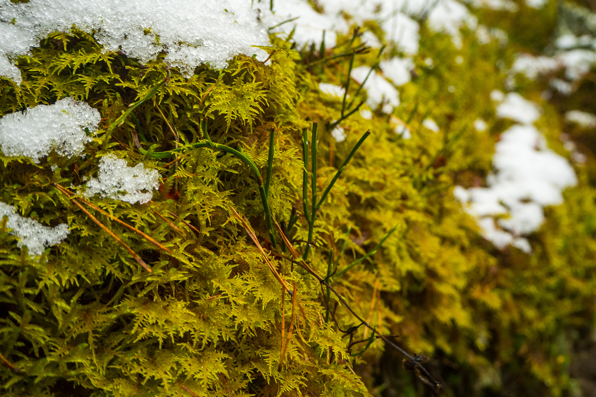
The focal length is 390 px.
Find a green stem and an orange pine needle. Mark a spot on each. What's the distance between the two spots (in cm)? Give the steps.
Green stem: at (313, 190), depth ≈ 13.3 cm
Orange pine needle: at (115, 219), depth ≈ 11.8 cm
Offset in the image plane ≈ 6.1 cm
Depth offset = 13.3 - 11.8 = 1.5 cm
Total distance = √(offset in the image plane² + depth offset²) = √(6.1² + 1.5²) = 6.3 cm
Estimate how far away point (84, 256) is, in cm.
11.7
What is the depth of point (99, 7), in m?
0.129
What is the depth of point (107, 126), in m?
0.126
